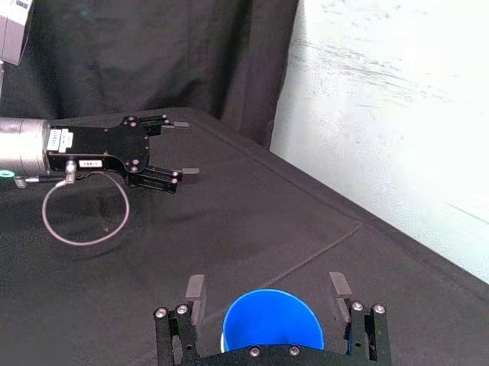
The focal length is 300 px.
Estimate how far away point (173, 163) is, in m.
0.549
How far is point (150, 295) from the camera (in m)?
0.309
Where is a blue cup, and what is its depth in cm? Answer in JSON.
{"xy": [265, 316], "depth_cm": 22.3}
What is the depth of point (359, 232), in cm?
43.5
